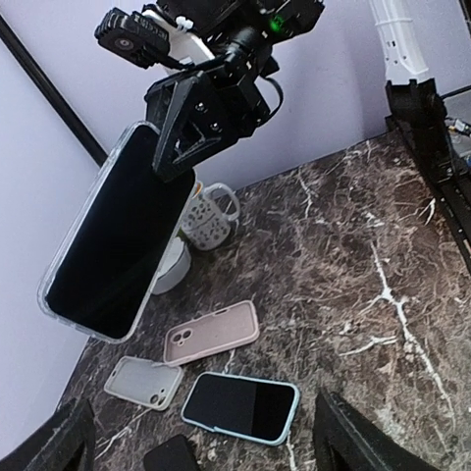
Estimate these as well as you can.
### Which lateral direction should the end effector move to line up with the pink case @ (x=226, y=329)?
right

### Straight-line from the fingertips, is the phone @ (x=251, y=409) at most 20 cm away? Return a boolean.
false

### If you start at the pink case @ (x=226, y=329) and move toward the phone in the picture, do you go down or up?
down

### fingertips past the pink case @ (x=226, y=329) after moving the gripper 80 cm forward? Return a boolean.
true

